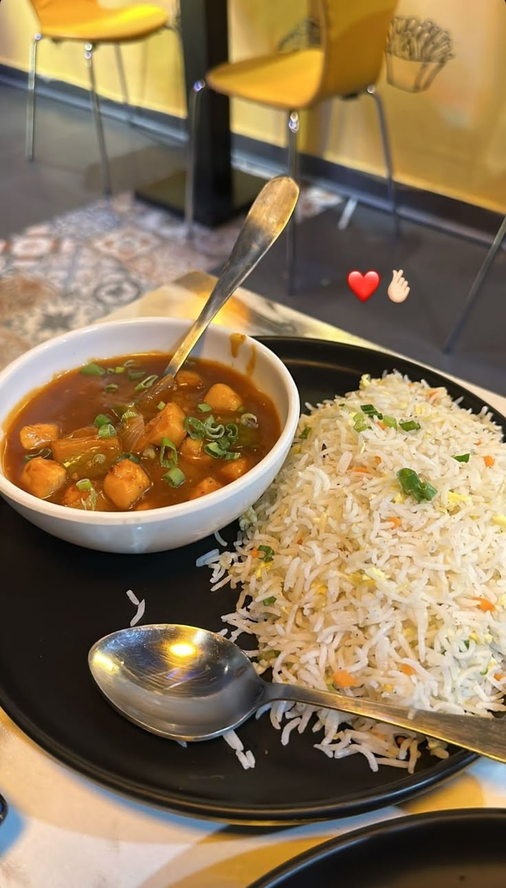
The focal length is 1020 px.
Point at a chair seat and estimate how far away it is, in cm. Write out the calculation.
Position in the image: (272, 79)
Endpoints: (207, 82), (320, 76)
Span in pixels = sqrt((320 - 207)**2 + (82 - 76)**2) = 113 px
Physical span ~ 29.0 cm
Depth = focal length * physical span / span in pixels = 1020 * 29.0 / 113 = 261.8 cm
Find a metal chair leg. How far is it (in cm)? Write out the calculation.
Position in the image: (293, 221)
Endpoints: (291, 292), (294, 111)
Span in pixels = sqrt((294 - 291)**2 + (292 - 111)**2) = 181 px
Physical span ~ 45.3 cm
Depth = focal length * physical span / span in pixels = 1020 * 45.3 / 181 = 255.3 cm
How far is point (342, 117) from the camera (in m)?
3.09
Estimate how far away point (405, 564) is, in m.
1.16
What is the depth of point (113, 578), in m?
1.21
